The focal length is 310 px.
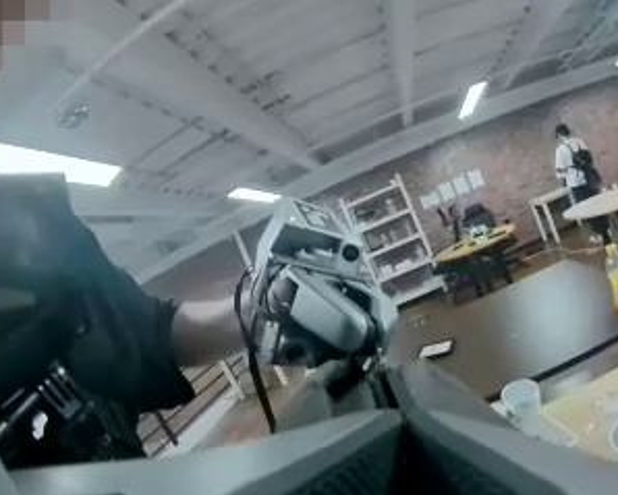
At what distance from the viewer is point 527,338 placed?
0.85 meters

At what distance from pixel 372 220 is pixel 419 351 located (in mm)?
3817

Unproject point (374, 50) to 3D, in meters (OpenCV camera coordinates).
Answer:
(0.578, -2.064, 2.898)

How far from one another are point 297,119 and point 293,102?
0.41 metres

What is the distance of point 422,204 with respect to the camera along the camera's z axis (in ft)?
15.03

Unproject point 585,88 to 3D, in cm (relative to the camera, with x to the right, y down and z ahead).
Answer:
(436.5, -275.0, 344.7)

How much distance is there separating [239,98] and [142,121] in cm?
89.3

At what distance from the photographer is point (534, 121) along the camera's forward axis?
3.85 meters

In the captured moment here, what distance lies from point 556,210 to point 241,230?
5.05m

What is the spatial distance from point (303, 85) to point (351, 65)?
21.87 inches

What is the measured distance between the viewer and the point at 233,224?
17.204ft

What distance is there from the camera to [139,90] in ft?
7.54

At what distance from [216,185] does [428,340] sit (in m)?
4.20

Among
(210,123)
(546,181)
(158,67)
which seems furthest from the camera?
(546,181)

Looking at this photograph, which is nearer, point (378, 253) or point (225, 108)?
point (225, 108)

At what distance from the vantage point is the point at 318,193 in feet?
17.05

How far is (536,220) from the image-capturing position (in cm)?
392.3

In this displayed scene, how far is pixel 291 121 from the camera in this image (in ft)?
12.68

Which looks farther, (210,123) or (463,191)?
(463,191)

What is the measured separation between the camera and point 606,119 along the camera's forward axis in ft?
10.87

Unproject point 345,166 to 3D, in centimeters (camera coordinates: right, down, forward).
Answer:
(55.4, -131.5, 498.7)

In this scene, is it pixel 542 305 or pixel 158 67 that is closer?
pixel 542 305

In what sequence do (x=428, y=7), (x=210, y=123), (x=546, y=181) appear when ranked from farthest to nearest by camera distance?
(x=546, y=181) > (x=210, y=123) > (x=428, y=7)
